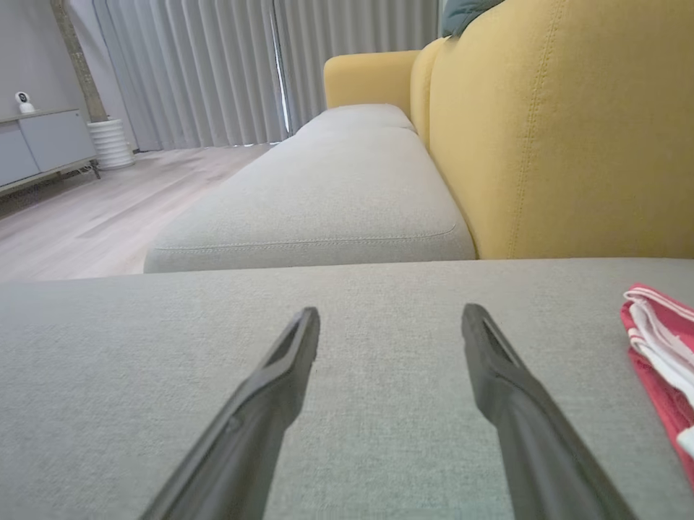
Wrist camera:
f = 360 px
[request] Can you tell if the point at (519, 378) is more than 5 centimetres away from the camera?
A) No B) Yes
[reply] B)
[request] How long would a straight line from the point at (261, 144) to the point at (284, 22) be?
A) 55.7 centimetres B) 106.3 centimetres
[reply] B)
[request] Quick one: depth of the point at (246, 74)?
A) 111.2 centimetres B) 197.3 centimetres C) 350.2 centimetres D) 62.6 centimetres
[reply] C)
